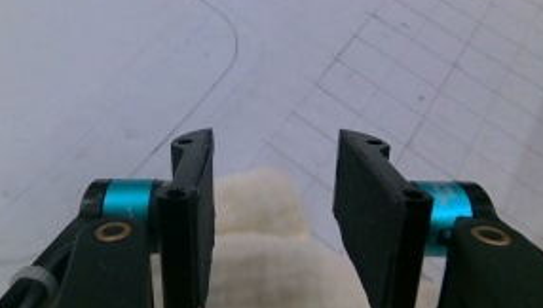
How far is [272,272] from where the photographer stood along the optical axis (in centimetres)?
14.6

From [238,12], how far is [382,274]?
15.3cm

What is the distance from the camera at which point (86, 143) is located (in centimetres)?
15.1

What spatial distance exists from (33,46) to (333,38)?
13.8cm

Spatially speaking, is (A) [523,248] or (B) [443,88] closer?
(A) [523,248]

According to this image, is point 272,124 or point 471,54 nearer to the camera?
point 272,124

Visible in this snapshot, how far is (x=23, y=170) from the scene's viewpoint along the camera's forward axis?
141mm

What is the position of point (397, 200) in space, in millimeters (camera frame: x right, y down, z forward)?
(23, 9, 79)

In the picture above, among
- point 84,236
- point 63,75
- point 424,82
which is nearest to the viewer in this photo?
point 84,236

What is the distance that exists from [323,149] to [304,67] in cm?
4.3

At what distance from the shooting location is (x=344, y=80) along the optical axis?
196 millimetres

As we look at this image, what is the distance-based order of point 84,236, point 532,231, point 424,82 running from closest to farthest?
1. point 84,236
2. point 532,231
3. point 424,82

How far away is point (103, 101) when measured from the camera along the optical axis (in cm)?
16.1

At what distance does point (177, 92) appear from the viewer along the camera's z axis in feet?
0.562

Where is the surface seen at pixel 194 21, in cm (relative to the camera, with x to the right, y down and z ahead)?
(-3.6, -6.2, 19.0)

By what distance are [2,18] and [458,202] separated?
0.187m

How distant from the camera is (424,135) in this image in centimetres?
19.2

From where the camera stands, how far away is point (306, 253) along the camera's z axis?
150 mm

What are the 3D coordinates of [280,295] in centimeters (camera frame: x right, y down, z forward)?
(0.3, 4.8, 14.2)

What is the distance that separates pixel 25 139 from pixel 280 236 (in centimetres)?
10.2

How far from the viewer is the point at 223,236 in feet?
0.490

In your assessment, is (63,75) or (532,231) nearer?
(63,75)

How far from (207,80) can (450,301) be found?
0.131 meters
